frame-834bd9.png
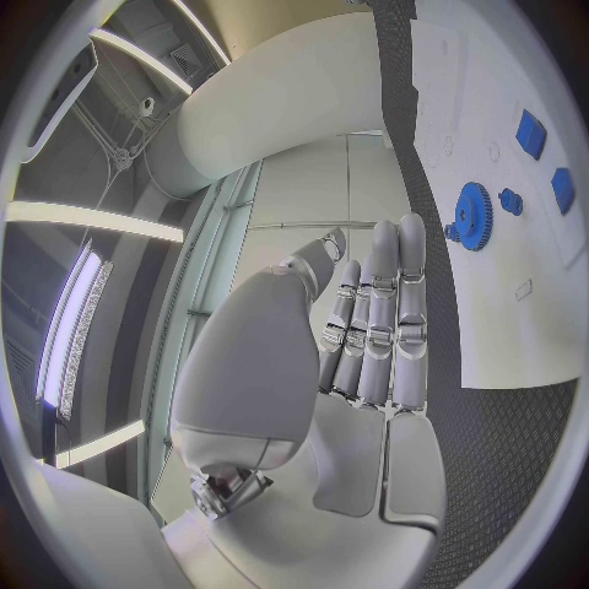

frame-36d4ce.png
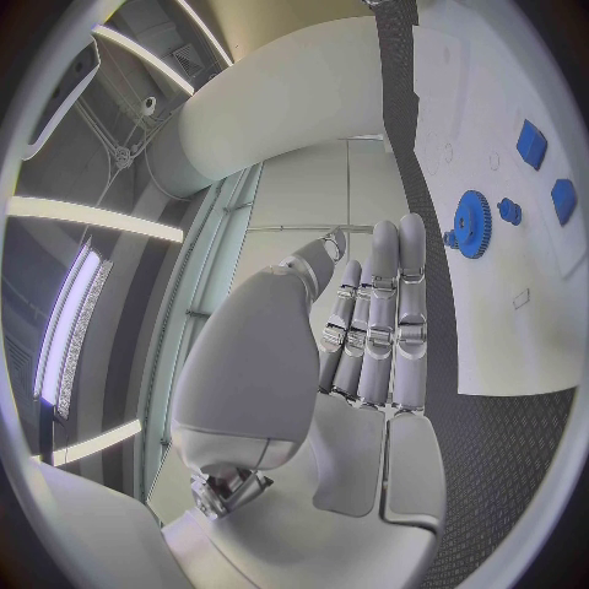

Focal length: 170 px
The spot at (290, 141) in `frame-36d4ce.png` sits 4 feet from the camera.
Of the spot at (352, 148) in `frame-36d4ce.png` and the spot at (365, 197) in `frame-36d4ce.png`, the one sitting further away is the spot at (352, 148) in `frame-36d4ce.png`.
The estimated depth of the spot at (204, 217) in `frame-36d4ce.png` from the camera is 6 feet.
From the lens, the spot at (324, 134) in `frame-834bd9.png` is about 4 feet away.
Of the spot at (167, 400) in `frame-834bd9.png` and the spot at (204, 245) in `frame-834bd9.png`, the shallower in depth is the spot at (167, 400) in `frame-834bd9.png`.
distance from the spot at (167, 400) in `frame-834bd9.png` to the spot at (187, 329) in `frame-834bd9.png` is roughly 2 feet
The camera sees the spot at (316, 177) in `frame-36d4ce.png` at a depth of 4 feet.
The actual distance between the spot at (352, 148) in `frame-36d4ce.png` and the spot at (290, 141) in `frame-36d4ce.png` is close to 2 feet.
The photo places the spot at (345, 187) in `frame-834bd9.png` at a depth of 4 feet.
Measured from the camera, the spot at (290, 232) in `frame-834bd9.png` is 4 feet away.
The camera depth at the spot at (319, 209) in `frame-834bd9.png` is 4 feet.
